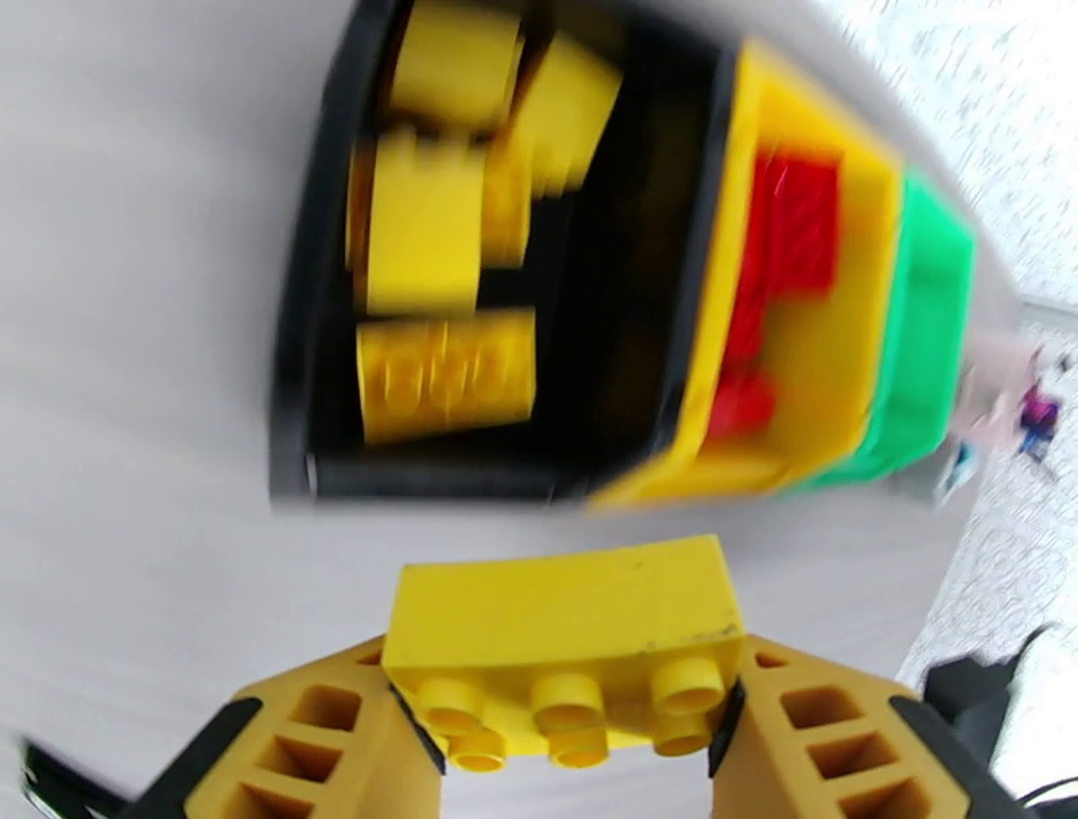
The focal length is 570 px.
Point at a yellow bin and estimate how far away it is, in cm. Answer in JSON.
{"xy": [821, 345], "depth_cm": 24.9}
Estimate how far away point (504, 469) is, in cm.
18.9
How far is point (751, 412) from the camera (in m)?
0.26
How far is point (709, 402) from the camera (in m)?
0.18
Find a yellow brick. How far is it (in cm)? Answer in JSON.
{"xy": [458, 373], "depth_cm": 19.4}
